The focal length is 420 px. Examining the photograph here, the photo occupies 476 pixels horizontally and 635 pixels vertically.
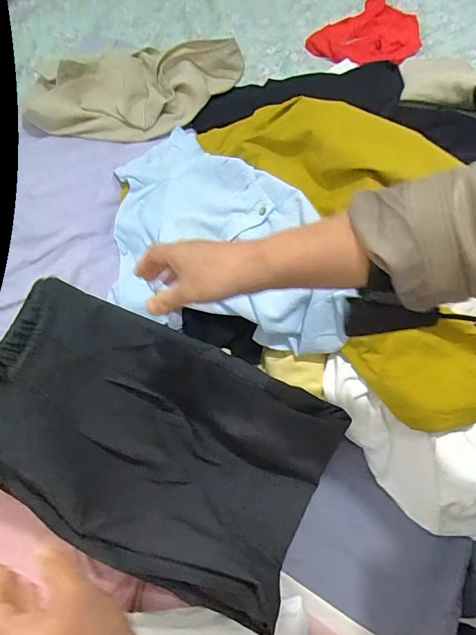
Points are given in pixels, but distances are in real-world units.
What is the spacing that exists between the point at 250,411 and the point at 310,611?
0.284 m

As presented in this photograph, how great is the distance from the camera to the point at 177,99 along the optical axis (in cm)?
79.1

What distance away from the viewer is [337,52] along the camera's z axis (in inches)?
36.82

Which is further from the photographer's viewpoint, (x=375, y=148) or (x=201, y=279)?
(x=375, y=148)

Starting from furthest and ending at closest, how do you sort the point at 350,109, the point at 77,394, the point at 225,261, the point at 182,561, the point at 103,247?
the point at 103,247 → the point at 350,109 → the point at 182,561 → the point at 77,394 → the point at 225,261

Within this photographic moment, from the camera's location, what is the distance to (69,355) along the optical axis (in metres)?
0.407

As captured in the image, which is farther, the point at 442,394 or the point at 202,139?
the point at 202,139

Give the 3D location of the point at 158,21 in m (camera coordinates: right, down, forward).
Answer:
(-0.183, -0.686, 0.975)

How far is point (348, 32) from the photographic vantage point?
37.66 inches

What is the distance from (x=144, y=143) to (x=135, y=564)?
68.4 centimetres

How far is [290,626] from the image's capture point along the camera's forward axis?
51.8 centimetres

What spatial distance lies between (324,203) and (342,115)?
11.7cm

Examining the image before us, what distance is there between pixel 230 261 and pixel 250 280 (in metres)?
0.023

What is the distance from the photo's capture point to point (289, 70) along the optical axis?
960 millimetres

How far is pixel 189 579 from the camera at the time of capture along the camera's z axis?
18.81 inches

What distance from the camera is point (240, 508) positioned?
0.574 meters

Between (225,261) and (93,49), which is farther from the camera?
(93,49)

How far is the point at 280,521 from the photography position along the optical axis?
0.590 m

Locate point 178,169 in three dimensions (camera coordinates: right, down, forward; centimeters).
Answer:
(-10.2, -25.6, 72.7)

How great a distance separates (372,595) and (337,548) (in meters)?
0.076

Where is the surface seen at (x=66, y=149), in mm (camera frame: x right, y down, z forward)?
(-318, -310, 780)

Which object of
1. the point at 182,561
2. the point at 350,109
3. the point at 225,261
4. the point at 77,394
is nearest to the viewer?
the point at 225,261

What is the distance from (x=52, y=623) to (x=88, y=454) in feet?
0.640
